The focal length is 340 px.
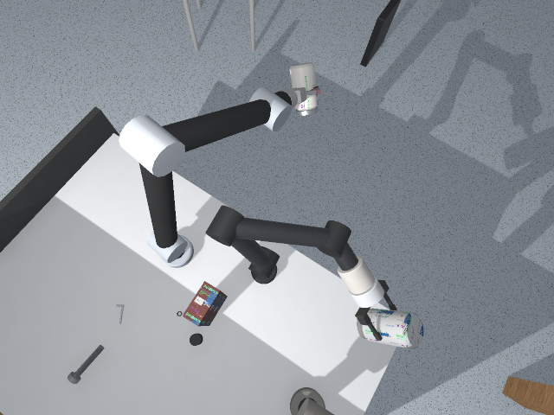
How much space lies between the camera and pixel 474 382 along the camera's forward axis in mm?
1697

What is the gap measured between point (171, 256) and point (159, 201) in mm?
239

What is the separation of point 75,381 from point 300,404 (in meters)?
0.559

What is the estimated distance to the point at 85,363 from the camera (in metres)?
0.859

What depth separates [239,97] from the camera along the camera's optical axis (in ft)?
7.180

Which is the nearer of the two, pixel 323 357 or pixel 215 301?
pixel 215 301

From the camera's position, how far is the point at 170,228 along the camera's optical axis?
758 mm

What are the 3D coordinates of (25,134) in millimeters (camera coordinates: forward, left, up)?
(2041, 1509, 439)

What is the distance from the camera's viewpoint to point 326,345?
3.007 feet

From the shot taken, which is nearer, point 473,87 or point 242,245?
point 242,245

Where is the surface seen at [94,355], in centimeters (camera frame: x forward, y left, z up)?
(86.6, 46.4, -37.8)

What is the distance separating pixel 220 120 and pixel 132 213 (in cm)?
53.8

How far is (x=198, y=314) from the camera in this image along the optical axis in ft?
2.499

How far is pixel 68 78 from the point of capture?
2.183m

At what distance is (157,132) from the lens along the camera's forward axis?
1.723 ft

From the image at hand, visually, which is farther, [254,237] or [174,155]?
[254,237]

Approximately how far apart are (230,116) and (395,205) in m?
1.562
